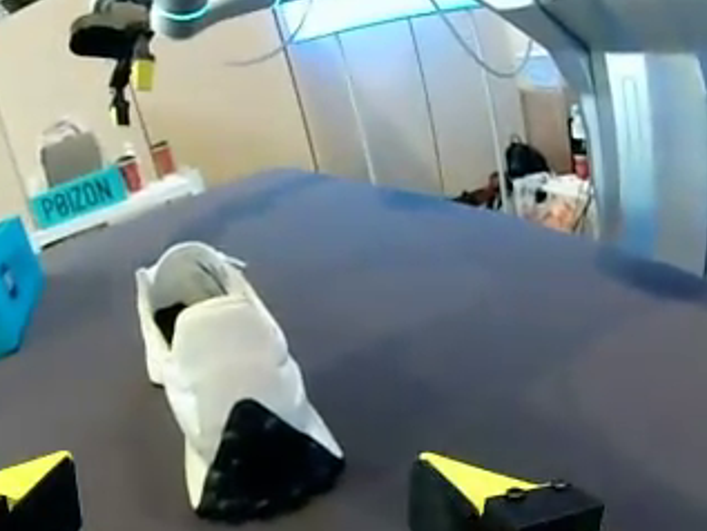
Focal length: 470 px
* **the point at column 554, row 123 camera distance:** 2.73 meters
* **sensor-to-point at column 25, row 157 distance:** 2.08 meters
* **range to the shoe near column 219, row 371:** 0.21 meters
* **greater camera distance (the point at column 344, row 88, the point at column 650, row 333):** the point at column 344, row 88
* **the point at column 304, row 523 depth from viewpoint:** 0.23 meters
